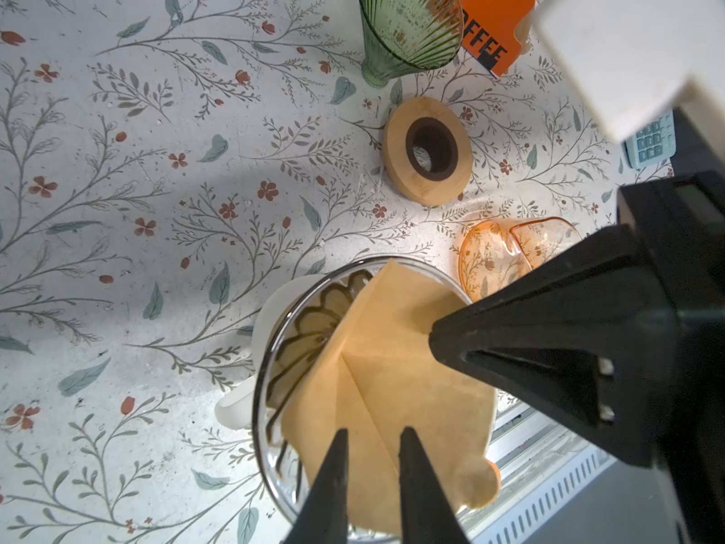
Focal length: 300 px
The spot at pixel <437, 211> sits 0.326 m from the camera.
From the spot at pixel <125, 20> to the spot at pixel <657, 446> it is 0.386 m.
From the viewpoint of this photo, the spot at pixel <657, 446> is 0.089 m away.
The camera sees the spot at pixel <87, 103> at a depth of 0.229 m.
